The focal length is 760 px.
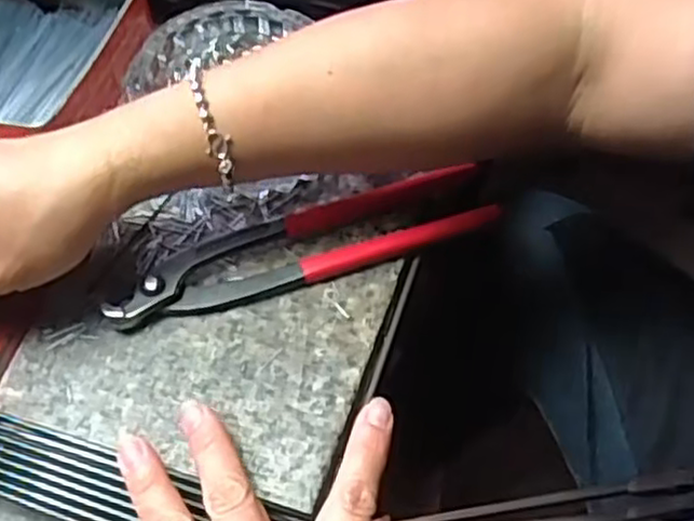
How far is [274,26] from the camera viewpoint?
44.2 cm

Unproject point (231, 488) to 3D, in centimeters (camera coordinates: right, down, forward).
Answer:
(-4.5, 8.8, 29.1)

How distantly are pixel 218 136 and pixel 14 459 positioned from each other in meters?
0.156

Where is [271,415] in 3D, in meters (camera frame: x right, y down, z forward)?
(-0.034, 0.070, 0.338)

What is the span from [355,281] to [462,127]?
0.099 m

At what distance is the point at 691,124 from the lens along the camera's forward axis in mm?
282

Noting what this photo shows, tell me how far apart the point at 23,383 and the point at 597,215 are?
0.415 m

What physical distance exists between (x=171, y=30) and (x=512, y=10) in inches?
8.42

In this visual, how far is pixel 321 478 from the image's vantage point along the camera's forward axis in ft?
1.060

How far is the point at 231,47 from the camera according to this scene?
44.5 centimetres

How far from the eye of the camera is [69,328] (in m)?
0.361

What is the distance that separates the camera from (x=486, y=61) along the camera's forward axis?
0.298 meters

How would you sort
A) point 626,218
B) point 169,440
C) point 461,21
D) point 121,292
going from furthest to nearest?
point 626,218 > point 121,292 > point 169,440 > point 461,21

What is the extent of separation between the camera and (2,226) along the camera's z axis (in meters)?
0.299

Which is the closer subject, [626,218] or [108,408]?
[108,408]

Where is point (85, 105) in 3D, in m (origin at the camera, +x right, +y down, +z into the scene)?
(-0.143, -0.085, 0.422)

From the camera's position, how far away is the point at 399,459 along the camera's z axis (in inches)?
30.73

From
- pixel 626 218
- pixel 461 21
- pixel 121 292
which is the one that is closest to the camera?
pixel 461 21

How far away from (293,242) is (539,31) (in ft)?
0.516

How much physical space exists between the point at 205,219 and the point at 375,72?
0.137 meters

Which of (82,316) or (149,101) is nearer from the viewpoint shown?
(149,101)

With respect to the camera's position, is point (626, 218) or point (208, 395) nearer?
point (208, 395)

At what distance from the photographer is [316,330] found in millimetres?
361
